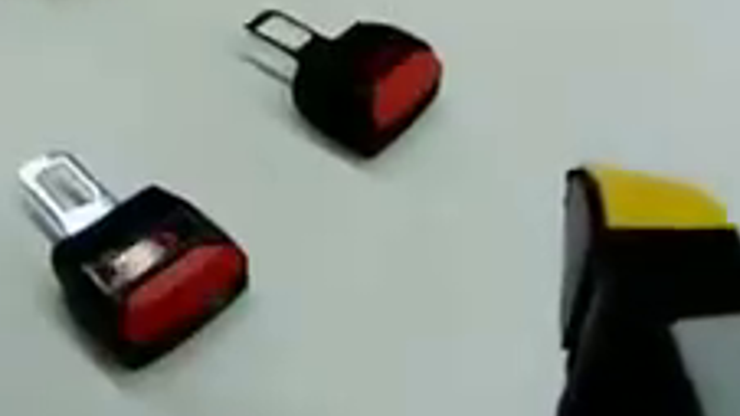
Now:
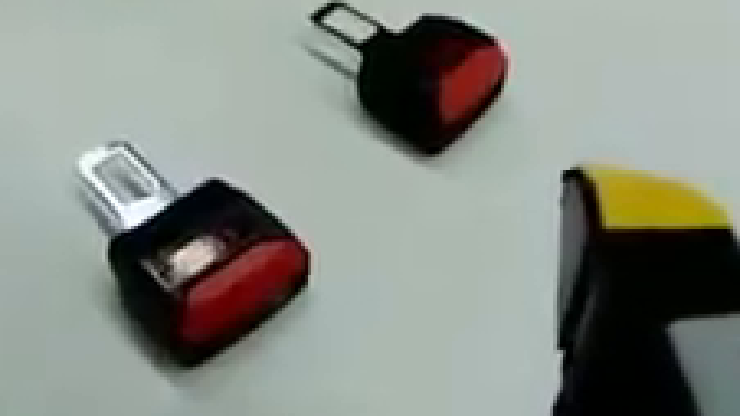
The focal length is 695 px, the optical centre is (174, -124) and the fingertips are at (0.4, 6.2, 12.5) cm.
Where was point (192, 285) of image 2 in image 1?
[133, 288]
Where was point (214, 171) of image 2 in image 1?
[152, 178]
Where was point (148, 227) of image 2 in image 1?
[90, 233]
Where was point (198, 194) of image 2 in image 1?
[137, 201]
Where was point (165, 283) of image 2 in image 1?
[106, 287]
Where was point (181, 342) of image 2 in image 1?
[125, 345]
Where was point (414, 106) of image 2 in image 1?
[348, 111]
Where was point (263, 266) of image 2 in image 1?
[202, 269]
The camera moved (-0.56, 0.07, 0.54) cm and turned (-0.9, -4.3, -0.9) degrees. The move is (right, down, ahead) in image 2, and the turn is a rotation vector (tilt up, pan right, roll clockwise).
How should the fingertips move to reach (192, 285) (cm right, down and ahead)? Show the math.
Match in image 1: (133, 288)
Lens distortion: too large to triangulate
Depth by eye: about 16.9 cm
Right of the camera: about 0.5 cm
Down from the camera: about 11.4 cm
From the fingertips = (right, down, depth) - fingertips = (0.5, 11.4, 16.9) - (0.4, 6.2, 12.5) = (0.1, 5.2, 4.4) cm
Between the fingers? no
